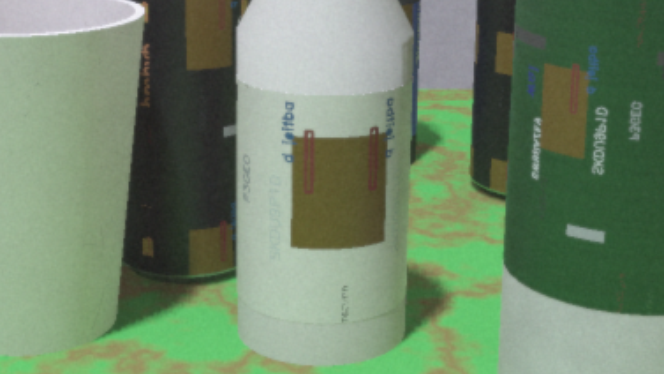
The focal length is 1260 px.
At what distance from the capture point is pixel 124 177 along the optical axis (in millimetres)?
427

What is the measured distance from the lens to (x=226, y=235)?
479 mm

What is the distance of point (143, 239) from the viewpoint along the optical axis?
0.477 metres

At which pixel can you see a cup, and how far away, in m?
[23,159], 0.394 m

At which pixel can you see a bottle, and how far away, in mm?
(323, 140), 395 mm

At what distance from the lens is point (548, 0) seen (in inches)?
13.80

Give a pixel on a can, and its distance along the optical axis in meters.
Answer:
(184,92), 0.456 meters

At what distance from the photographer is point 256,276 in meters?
0.419

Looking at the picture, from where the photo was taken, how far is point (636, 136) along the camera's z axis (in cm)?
34.6

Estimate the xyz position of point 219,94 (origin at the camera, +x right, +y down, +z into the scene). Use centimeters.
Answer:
(-4.1, -3.4, 46.0)

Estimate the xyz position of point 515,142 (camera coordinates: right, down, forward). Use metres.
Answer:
(0.055, -0.014, 0.378)

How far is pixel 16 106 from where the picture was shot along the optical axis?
15.23 inches

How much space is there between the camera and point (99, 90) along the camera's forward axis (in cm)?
39.9
